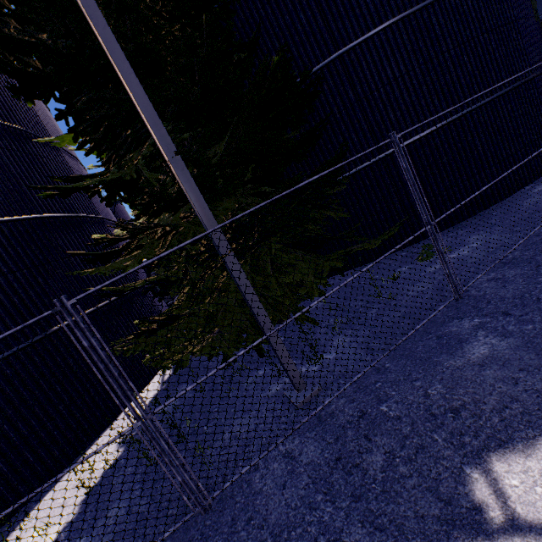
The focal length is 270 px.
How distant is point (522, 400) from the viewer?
9.53 feet

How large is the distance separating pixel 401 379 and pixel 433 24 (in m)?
9.59

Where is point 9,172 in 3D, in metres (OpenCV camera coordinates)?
(-7.44, -2.81, 7.72)

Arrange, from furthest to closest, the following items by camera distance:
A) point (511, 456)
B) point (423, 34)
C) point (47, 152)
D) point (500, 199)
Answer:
point (47, 152) > point (500, 199) > point (423, 34) > point (511, 456)

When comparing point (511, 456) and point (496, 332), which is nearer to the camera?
point (511, 456)

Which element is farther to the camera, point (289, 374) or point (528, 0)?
point (528, 0)

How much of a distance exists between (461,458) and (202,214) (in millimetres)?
4267

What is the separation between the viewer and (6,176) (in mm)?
7590

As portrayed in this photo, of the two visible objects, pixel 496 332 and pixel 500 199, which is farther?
pixel 500 199

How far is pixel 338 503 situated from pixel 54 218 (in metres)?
10.1

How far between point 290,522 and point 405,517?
1176mm

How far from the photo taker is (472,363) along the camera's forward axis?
3537mm

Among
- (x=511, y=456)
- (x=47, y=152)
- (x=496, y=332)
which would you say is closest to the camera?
(x=511, y=456)

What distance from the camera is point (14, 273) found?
682 cm

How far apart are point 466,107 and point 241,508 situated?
35.7ft

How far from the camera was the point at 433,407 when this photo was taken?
3287 millimetres

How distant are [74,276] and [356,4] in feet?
36.6

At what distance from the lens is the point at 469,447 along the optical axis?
2.86m

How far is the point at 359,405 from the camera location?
150 inches

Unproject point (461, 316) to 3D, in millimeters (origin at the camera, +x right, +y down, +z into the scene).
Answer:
(3143, 749, 4480)

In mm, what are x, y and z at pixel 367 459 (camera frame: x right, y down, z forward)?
(1156, 2246, 3230)

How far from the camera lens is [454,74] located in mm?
7820

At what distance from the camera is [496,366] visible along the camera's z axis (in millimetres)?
3344
